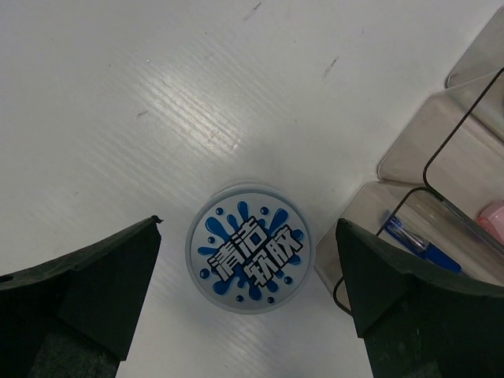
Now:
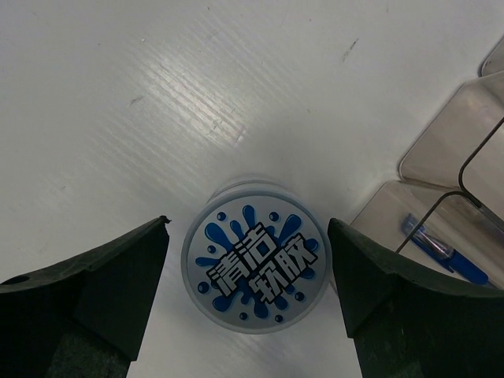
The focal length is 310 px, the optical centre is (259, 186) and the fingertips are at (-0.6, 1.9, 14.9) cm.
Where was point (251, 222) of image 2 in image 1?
[244, 216]
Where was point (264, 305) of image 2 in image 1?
[258, 289]
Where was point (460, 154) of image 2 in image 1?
[428, 155]
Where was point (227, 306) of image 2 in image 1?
[226, 290]
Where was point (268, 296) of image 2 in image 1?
[261, 280]
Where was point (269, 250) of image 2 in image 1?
[261, 239]
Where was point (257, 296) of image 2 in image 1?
[251, 280]
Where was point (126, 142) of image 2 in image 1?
[133, 151]
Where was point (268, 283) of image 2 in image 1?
[261, 269]
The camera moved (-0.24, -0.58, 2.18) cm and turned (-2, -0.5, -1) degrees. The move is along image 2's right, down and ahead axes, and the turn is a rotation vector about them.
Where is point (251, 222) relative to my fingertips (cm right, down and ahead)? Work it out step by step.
Same point in image 1: (244, 216)
Lens distortion: small
Without the rotation = (244, 216) rotated by (2, 0.5, 1) degrees = (246, 205)
Parallax in y = 205 - 222 = -17 px
Pixels from centre = 205 - 186 = 19 px
Depth = (focal length · move down - pixels from centre · move ahead) / parallax = (310 · (-0.58) - 19 · 2.18) / (-17) = (-179.8 - 41.42) / (-17) = -221.22 / (-17) = 13.0 cm
Right of the camera = (x - centre x) · depth / focal length = (251 - 259) · 13.0 / 310 = -0.3 cm
Down from the camera = (y - centre y) · depth / focal length = (222 - 186) · 13.0 / 310 = 1.5 cm
From the fingertips = (right, down, depth) - fingertips = (-0.3, 1.5, 13.0) - (-0.6, 1.9, 14.9) = (0.3, -0.4, -1.9) cm
Would closing now pinch that exact spot? maybe
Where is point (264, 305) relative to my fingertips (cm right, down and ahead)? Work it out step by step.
Same point in image 1: (258, 289)
Lens distortion: small
Without the rotation = (258, 289) rotated by (2, 0.5, 1) degrees = (259, 277)
Parallax in y = 277 - 305 = -28 px
Pixels from centre = 277 - 186 = 91 px
Depth = (focal length · move down - pixels from centre · move ahead) / parallax = (310 · (-0.58) - 91 · 2.18) / (-28) = (-179.8 - 198.38) / (-28) = -378.18 / (-28) = 13.5 cm
Right of the camera = (x - centre x) · depth / focal length = (264 - 259) · 13.5 / 310 = 0.2 cm
Down from the camera = (y - centre y) · depth / focal length = (305 - 186) · 13.5 / 310 = 5.2 cm
From the fingertips = (right, down, depth) - fingertips = (0.2, 5.2, 13.5) - (-0.6, 1.9, 14.9) = (0.8, 3.3, -1.4) cm
Would closing now pinch that exact spot? maybe
